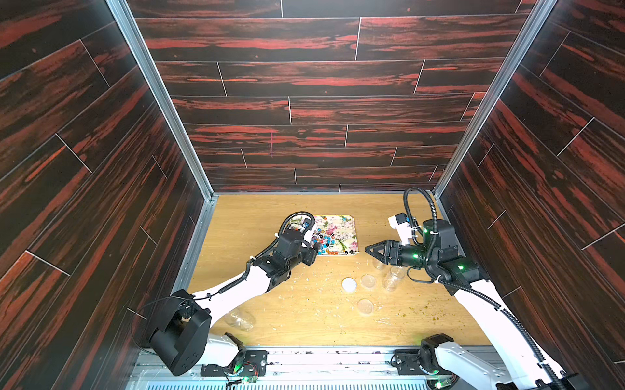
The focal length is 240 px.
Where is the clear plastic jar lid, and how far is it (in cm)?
(368, 281), 92.6 cm
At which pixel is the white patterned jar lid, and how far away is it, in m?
(349, 285), 0.907 m
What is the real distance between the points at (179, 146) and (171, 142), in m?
0.036
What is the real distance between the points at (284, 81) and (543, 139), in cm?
80.7
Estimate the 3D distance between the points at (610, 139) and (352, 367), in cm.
86.5
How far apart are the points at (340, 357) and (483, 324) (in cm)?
46.9
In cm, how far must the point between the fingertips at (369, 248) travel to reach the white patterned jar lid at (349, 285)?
25.2
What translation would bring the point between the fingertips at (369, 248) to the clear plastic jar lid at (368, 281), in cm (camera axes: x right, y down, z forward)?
4.5, 15.6, 20.6
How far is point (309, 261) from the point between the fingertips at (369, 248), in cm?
19.3
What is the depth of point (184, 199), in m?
1.041
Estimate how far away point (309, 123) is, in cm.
93.9
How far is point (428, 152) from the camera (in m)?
1.068
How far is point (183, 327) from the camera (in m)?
0.470
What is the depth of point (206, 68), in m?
0.792
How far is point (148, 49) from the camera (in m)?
0.762
